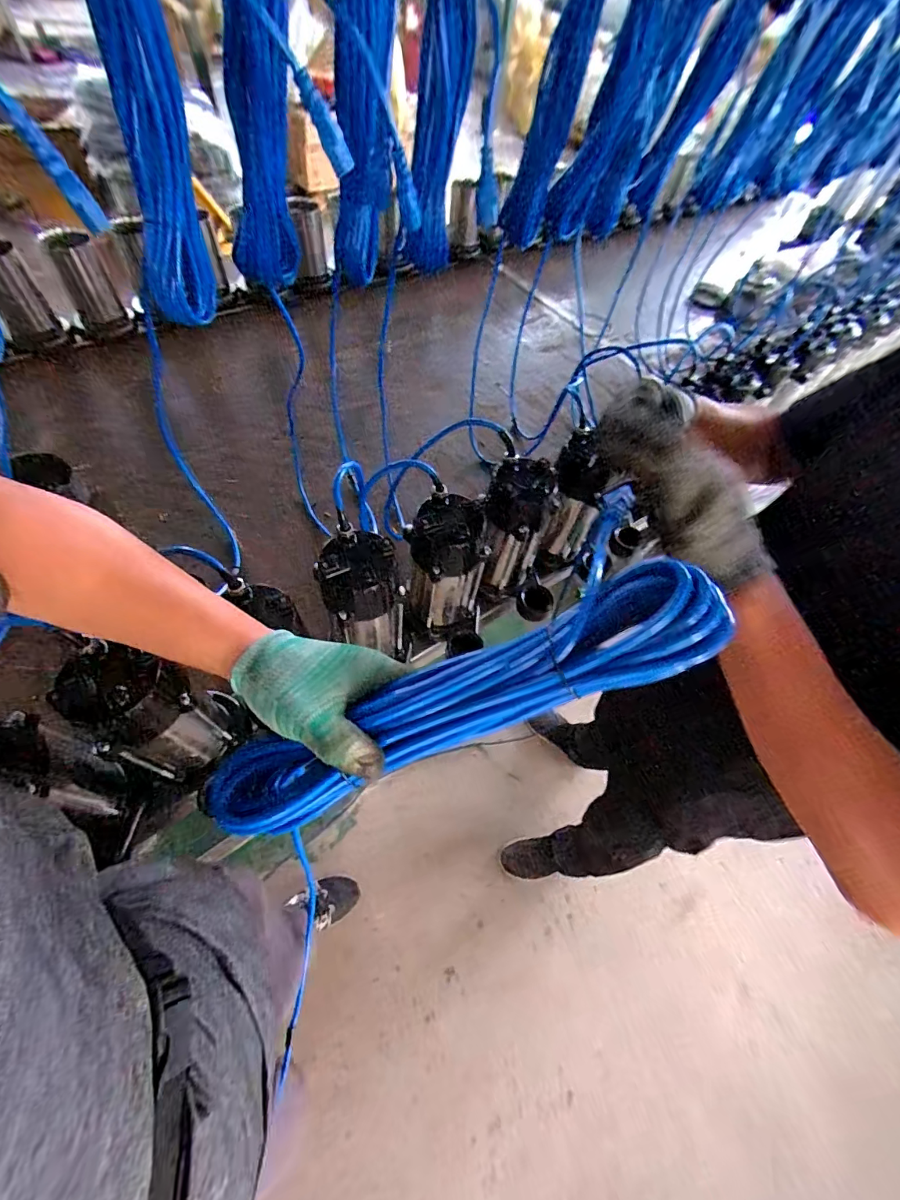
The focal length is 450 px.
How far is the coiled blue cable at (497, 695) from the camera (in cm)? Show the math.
Opposite edges: (212, 819), (719, 587)
Physical size ≈ 36.1 cm
Size in the image = √((719 − 212)² + (819 − 587)²) = 558 px
Distance from the camera = focal length × physical size ÷ size in the image = 450 × 36.1 ÷ 558 = 29.1 cm
